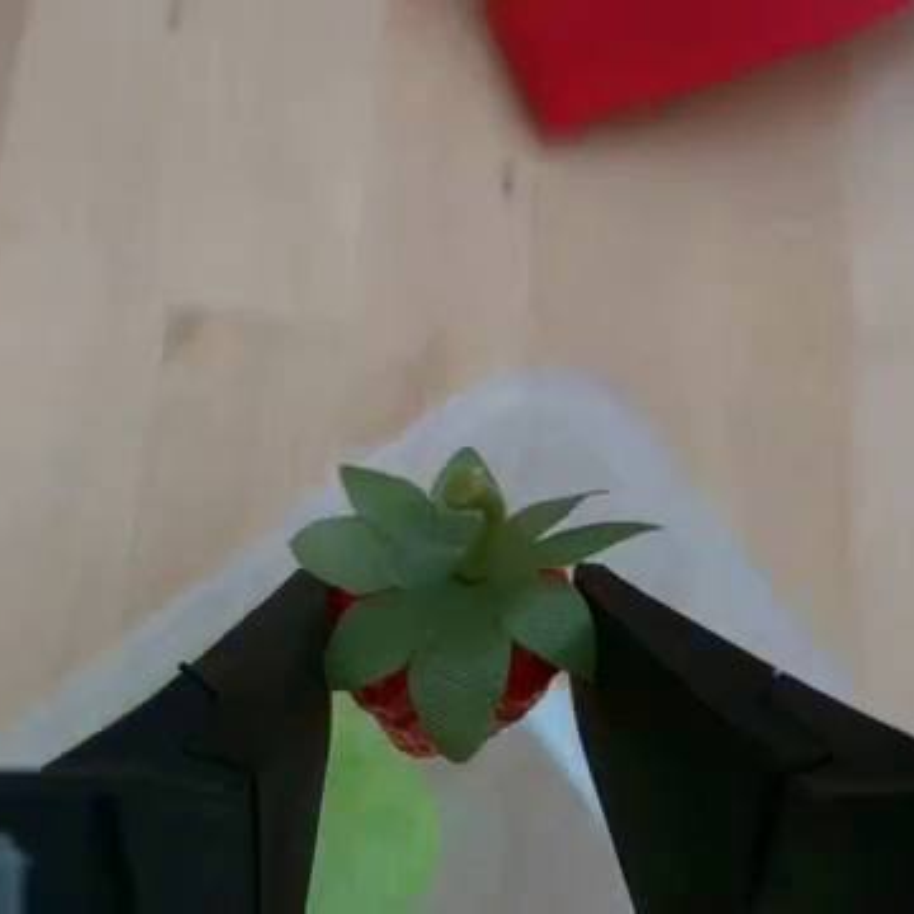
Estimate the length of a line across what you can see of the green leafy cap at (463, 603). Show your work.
True span: about 3.7 cm
Endpoints: (297, 532), (596, 660)
Span in pixels = sqrt((596 - 297)^2 + (660 - 532)^2) = 325 px
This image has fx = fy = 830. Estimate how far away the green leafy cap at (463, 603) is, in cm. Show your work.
Depth = focal length * true span / span in pixels = 830 * 3.7 / 325 = 9.4 cm
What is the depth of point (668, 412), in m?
0.221
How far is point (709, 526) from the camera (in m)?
0.216
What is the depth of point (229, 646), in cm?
8.1
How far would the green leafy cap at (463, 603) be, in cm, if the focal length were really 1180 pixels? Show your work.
Depth = focal length * true span / span in pixels = 1180 * 3.7 / 325 = 13.4 cm
